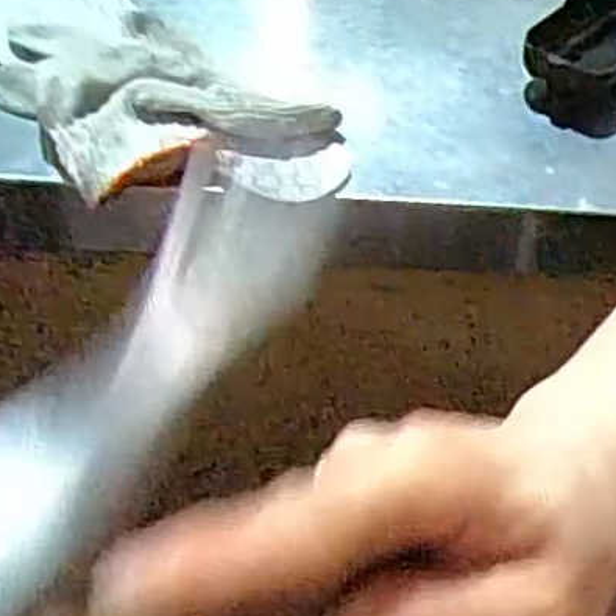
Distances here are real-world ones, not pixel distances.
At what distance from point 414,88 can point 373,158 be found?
0.068 metres

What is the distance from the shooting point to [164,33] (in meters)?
0.497

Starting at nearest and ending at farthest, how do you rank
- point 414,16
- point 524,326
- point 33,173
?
point 33,173
point 524,326
point 414,16

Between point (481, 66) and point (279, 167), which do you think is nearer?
point (279, 167)

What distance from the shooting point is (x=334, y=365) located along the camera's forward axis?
49.4 cm

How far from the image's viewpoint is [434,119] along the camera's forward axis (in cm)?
48.4

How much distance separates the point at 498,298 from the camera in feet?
1.536

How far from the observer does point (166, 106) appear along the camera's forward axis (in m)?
0.437

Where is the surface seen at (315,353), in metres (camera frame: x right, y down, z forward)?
(0.004, 0.024, 0.490)

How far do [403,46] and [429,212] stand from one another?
0.448ft

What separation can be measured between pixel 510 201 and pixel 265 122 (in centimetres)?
12.2

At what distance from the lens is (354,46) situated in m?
0.524

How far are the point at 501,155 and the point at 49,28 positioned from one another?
0.785 feet

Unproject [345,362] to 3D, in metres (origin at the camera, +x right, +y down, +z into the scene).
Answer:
(0.020, 0.029, 0.493)

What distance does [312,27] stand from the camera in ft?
1.734

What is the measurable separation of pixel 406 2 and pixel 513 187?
6.78 inches

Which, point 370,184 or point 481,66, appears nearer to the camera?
point 370,184

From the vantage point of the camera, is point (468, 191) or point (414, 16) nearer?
point (468, 191)

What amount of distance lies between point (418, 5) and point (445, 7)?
0.052 feet

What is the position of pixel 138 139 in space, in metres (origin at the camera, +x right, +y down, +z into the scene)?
(-0.076, -0.075, 0.426)

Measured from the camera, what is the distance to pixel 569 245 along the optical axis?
44.6 cm

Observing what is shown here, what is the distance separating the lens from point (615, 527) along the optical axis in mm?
226

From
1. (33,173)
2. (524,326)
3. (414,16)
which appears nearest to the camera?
(33,173)
